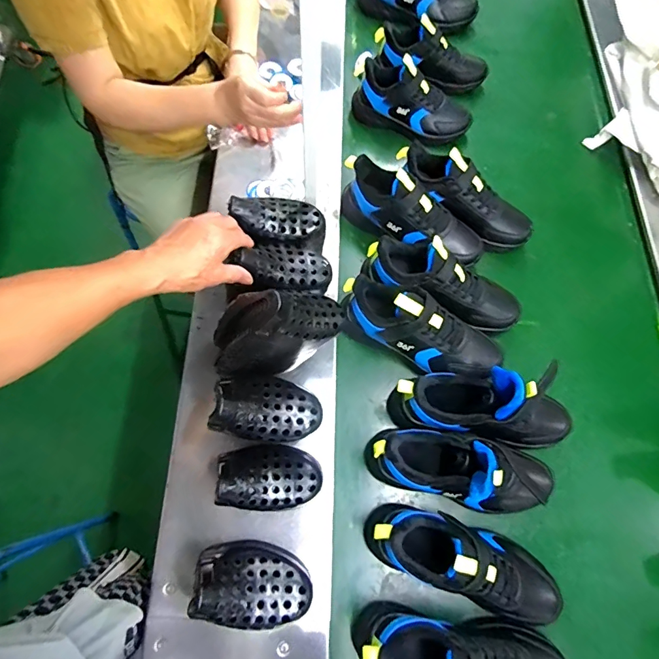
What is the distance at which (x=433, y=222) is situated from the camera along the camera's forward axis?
2.378 ft

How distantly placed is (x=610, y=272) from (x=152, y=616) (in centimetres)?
92.8

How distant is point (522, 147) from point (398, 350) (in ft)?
1.789

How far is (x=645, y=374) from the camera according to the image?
71.3 cm

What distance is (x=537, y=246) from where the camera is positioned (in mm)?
807

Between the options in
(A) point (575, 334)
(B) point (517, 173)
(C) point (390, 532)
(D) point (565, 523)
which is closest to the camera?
(C) point (390, 532)

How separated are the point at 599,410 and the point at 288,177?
68.0 centimetres

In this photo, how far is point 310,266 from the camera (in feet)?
2.017

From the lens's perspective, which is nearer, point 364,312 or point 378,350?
point 364,312

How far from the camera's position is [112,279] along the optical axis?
419 millimetres

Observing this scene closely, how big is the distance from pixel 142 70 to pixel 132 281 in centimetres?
55.4

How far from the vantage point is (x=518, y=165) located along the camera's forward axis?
86.5cm

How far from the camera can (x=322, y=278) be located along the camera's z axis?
621 mm

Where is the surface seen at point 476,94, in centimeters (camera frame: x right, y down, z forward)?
(32.6, -52.0, 94.1)

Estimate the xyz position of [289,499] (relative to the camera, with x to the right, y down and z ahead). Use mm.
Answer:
(-53, 223, 557)

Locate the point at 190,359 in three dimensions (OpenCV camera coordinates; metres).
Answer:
(-0.223, 0.049, 0.682)

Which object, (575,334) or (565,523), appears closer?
(565,523)

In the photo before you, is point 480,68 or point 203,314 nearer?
point 203,314

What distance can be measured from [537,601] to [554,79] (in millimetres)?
1052

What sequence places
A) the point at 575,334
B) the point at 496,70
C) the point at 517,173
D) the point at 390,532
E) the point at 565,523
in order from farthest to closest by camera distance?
the point at 496,70
the point at 517,173
the point at 575,334
the point at 565,523
the point at 390,532

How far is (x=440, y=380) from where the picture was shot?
619mm

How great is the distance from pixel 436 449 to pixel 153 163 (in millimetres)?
835

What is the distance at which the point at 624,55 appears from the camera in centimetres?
90.3
